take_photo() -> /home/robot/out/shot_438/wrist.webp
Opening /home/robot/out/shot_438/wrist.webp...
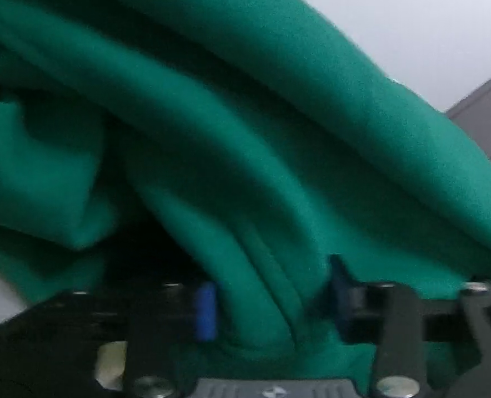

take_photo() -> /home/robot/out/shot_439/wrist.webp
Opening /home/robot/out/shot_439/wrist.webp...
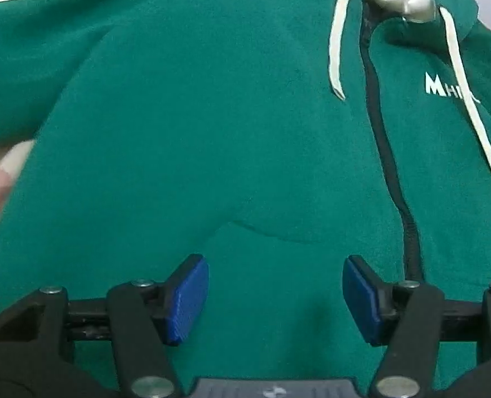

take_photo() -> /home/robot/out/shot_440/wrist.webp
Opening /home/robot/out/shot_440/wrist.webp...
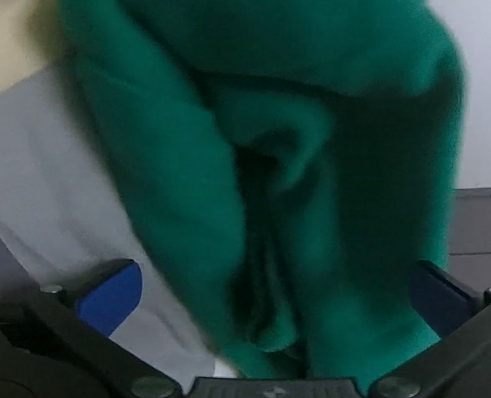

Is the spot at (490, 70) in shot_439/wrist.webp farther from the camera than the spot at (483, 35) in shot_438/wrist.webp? no
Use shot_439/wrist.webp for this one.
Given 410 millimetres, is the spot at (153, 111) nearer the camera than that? yes
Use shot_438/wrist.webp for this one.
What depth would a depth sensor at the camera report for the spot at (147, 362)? approximately 71 millimetres
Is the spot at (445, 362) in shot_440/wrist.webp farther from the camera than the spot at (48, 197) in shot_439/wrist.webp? no
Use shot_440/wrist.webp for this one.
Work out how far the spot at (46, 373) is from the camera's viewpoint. approximately 64 millimetres
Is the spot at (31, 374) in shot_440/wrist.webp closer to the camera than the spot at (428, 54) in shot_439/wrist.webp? yes
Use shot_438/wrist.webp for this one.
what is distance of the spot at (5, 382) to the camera approximately 59 millimetres
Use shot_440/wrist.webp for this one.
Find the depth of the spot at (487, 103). approximately 1472 millimetres
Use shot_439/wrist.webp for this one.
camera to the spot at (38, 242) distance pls approximately 169 millimetres
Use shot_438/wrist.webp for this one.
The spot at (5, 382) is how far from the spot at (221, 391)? approximately 38 millimetres
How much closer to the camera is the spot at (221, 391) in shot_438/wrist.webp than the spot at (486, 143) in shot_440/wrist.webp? 1543 millimetres
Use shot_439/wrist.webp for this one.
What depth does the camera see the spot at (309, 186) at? approximately 263 millimetres
